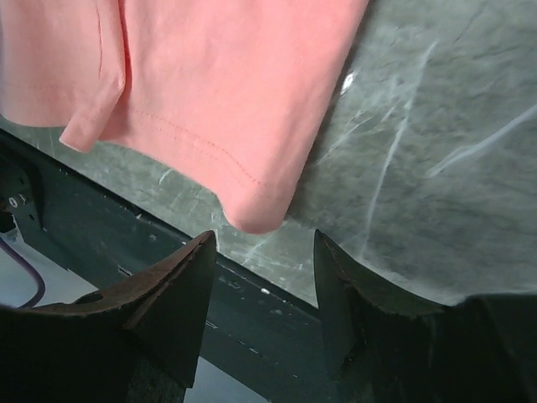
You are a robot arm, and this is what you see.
If the dark rail @ (127, 236) were removed, would the number of items to the left of the gripper, from the camera's view, go down?
A. no
B. yes
Answer: B. yes
Would the dark rail @ (127, 236) get closer to the centre if the camera's view shifted right?
A. yes
B. no
Answer: B. no
